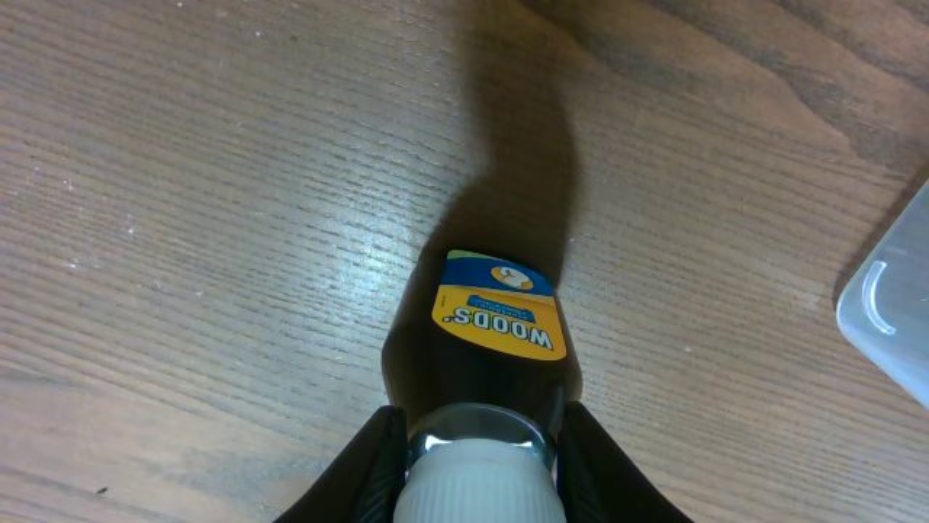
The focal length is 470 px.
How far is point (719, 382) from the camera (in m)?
0.186
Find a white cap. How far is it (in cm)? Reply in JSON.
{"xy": [479, 481], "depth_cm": 7.4}
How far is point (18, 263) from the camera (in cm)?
17.6
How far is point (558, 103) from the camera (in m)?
0.148
